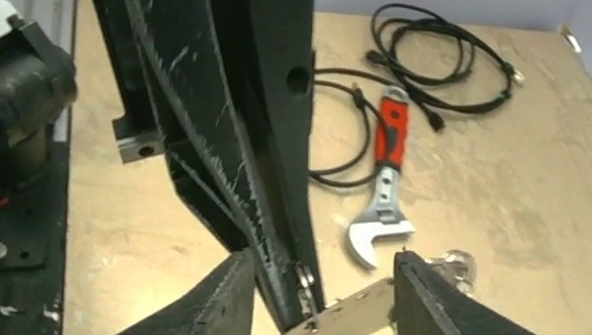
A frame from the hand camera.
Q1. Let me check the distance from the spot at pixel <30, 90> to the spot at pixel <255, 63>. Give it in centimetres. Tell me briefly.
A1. Close to 29.8 centimeters.

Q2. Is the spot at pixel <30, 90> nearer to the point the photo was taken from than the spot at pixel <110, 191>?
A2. Yes

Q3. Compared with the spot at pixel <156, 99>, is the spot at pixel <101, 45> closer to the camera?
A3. No

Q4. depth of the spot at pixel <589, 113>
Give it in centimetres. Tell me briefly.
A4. Roughly 79.2 centimeters.

